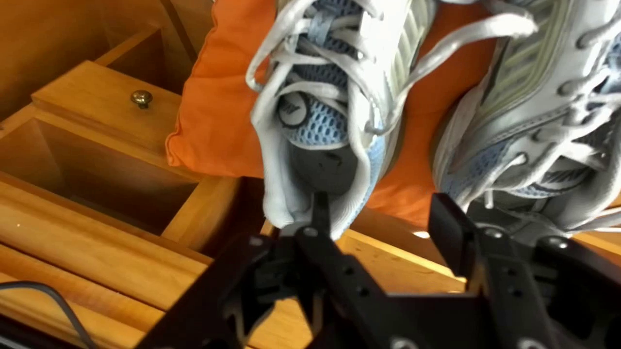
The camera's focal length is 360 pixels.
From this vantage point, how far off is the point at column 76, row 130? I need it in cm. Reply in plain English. The point at column 76, row 130 is at a depth of 38.1 centimetres.
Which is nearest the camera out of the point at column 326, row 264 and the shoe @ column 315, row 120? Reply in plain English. When the point at column 326, row 264 and the shoe @ column 315, row 120 are compared by distance to the camera, the closer is the point at column 326, row 264.
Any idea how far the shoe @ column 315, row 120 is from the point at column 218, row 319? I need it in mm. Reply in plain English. The real-world distance between the shoe @ column 315, row 120 and the point at column 218, row 319 is approximately 101 millimetres.
